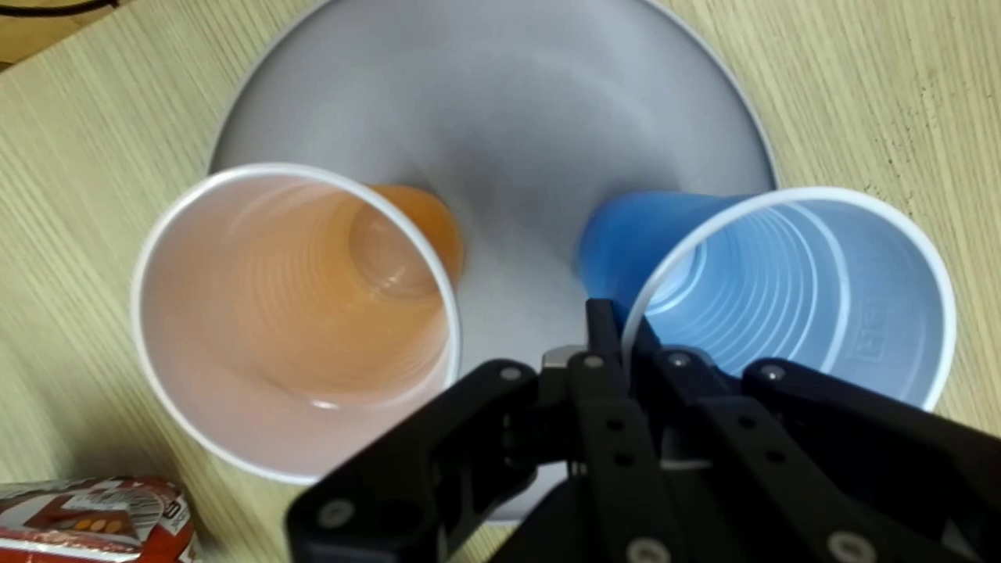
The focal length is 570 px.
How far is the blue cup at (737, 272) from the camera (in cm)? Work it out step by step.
Real size ≈ 13.9 cm
Endpoints: (579, 245), (955, 311)
Apparent size = √((955 - 579)² + (311 - 245)²) = 382 px
Distance from the camera = focal length × real size / apparent size = 570 × 13.9 / 382 = 20.7 cm
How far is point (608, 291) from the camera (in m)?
0.19
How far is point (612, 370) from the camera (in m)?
0.12
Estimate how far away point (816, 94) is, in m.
0.25
